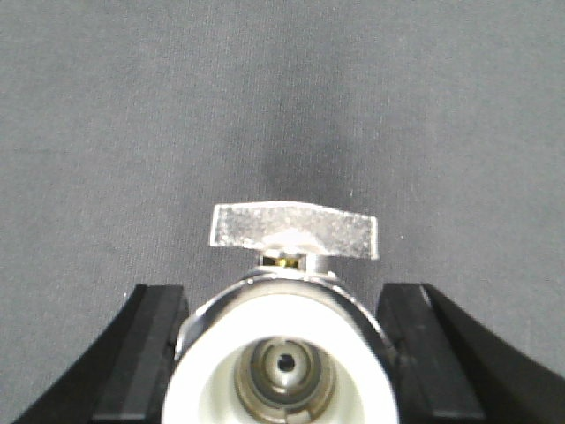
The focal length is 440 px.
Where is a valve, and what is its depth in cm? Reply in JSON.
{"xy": [282, 352], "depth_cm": 11.8}
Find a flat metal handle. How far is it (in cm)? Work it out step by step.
Location: (293, 231)
Opposite edges: (293, 254), (295, 201)
Apparent size = √((295 − 293)² + (254 − 201)²) = 53 px
Physical size ≈ 1.5 cm
Distance from the camera = focal length × physical size / apparent size = 440 × 1.5 / 53 = 12.5 cm
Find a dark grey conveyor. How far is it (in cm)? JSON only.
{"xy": [132, 114], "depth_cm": 33.0}
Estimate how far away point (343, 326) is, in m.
0.090
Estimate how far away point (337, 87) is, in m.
0.339
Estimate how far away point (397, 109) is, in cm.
33.5
